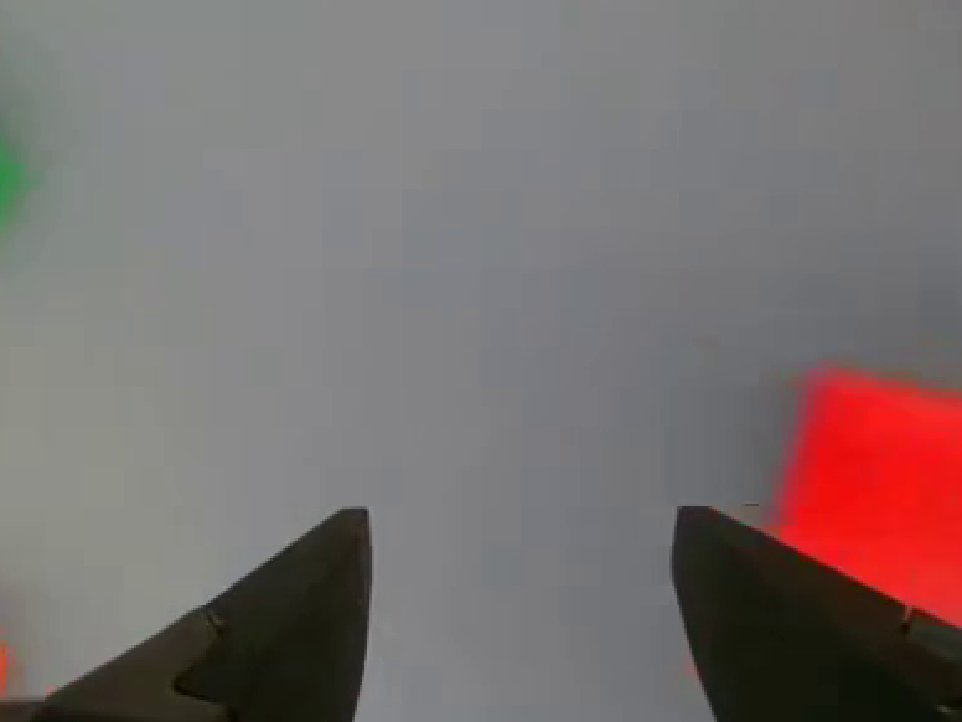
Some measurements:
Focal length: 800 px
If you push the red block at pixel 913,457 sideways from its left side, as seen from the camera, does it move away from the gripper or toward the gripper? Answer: away from the gripper
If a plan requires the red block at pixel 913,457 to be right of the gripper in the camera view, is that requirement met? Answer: yes
